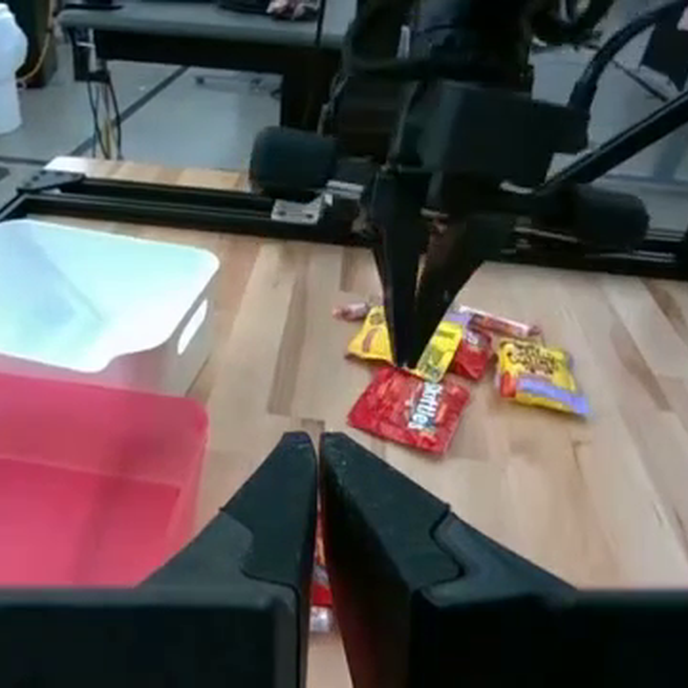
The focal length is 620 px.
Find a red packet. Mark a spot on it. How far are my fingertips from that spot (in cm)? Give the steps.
Where the fingertips would meet: pixel (319, 458), depth: about 11.0 cm
Red packet: pixel (406, 409), depth: about 45.6 cm
Ahead = object depth - fingertip depth = 45.6 - 11.0 = 34.6 cm
Right of the fingertips: about 9.6 cm
Down from the fingertips: about 2.5 cm
Total distance = sqrt(ahead^2 + right^2 + down^2) = sqrt(34.6^2 + 9.6^2 + 2.5^2) = 36.0 cm
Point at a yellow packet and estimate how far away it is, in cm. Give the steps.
Position in the image: (537, 383)
Opposite edges: (499, 367), (575, 383)
Span in the image = sqrt((575 - 499)^2 + (383 - 367)^2) = 78 px
Actual span: about 6.0 cm
Distance = focal length * actual span / span in the image = 620 * 6.0 / 78 = 47.7 cm
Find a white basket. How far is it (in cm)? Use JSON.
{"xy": [85, 308], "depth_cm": 53.3}
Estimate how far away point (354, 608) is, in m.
0.081
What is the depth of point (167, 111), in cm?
370.2
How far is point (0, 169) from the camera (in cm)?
310.3
